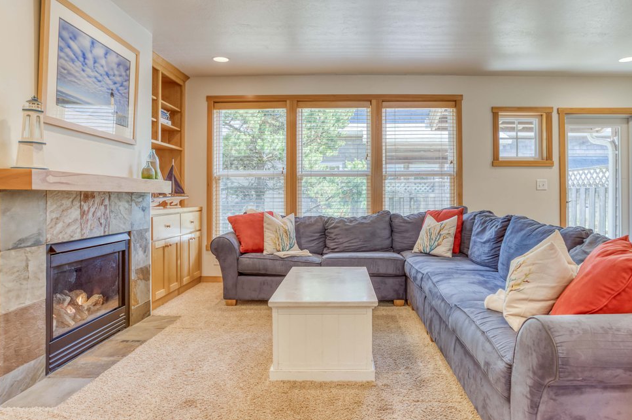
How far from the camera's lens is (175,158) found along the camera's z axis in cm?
480

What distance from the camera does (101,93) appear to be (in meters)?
2.86

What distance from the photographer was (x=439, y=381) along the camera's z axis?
214 cm

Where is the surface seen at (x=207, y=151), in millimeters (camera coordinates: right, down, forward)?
(-1239, -685, 4804)

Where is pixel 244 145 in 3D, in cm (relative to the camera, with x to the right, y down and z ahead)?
(-82, -76, 480)

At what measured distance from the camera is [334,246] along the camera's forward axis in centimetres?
422

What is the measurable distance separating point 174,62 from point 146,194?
5.26ft

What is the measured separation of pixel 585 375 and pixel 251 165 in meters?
4.08

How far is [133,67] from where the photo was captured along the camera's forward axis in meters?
3.24

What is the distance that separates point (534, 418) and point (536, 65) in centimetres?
400

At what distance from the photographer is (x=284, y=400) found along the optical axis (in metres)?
2.02

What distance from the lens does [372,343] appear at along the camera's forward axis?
2.72 metres

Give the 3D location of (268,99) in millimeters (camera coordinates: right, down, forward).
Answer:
(-536, -1275, 4693)

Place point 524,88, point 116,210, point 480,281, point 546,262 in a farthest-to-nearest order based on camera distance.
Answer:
point 524,88, point 116,210, point 480,281, point 546,262

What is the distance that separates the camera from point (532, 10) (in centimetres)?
281

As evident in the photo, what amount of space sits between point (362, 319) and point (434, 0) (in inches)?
85.8

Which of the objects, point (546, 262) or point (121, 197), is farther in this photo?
point (121, 197)

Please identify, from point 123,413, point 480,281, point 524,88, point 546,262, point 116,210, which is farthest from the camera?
point 524,88

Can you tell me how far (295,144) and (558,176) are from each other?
3107mm

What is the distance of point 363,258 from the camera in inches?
149

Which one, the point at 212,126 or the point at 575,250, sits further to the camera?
the point at 212,126

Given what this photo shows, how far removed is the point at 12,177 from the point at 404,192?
142 inches

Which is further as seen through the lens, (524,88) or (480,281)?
(524,88)
